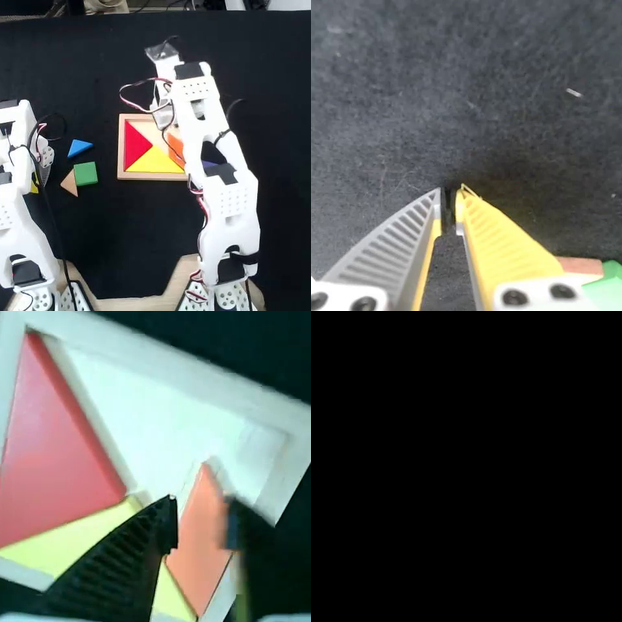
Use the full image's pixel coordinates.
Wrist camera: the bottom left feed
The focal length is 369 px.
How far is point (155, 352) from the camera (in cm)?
13.6
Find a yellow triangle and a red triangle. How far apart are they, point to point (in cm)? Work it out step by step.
Yellow triangle: at (81, 532), depth ≈ 16.4 cm
Red triangle: at (48, 448), depth ≈ 15.1 cm
Offset in the image plane ≈ 3.8 cm
Depth offset = 16.4 - 15.1 = 1.3 cm
Distance = √(offset in the image plane² + depth offset²) = √(3.8² + 1.3²) = 4.0 cm
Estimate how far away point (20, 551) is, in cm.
16.9
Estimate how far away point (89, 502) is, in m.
0.158
